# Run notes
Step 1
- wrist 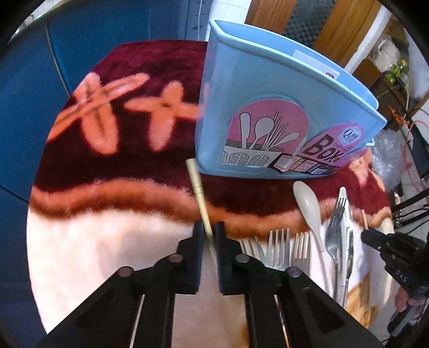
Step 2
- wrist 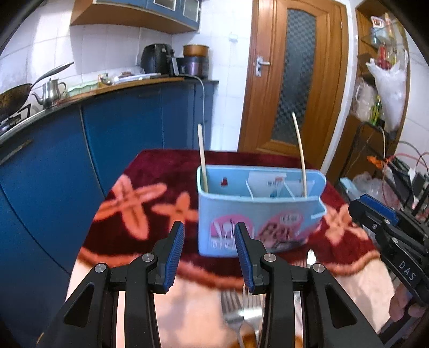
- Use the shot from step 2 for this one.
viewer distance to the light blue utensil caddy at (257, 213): 6.9 inches.
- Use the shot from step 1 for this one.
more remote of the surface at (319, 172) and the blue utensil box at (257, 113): The surface at (319, 172).
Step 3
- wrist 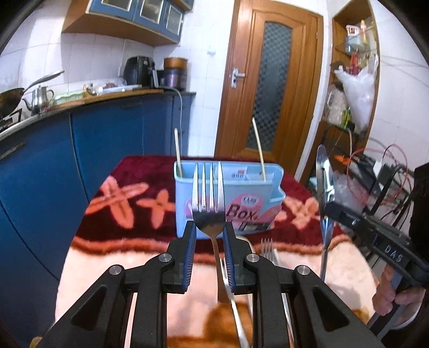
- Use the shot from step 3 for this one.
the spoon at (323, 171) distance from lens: 6.0 inches.
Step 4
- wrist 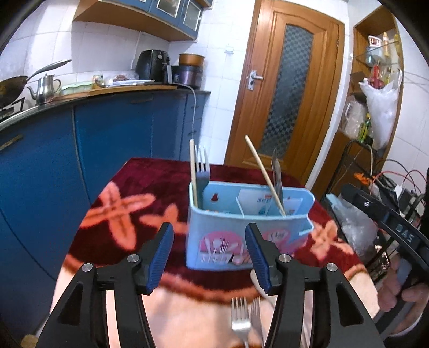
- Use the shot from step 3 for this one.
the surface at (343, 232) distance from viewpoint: 11.9 inches.
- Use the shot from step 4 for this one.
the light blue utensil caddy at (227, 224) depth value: 6.7 inches.
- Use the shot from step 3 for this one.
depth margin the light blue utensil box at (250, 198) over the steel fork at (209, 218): 4.9 inches.
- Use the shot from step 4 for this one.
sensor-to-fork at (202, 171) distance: 7.9 inches.
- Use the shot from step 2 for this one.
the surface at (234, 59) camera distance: 45.1 inches.
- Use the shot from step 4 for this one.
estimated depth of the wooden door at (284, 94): 44.7 inches.
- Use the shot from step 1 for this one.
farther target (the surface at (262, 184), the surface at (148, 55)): The surface at (148, 55).
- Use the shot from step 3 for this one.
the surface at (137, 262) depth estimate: 8.3 inches.
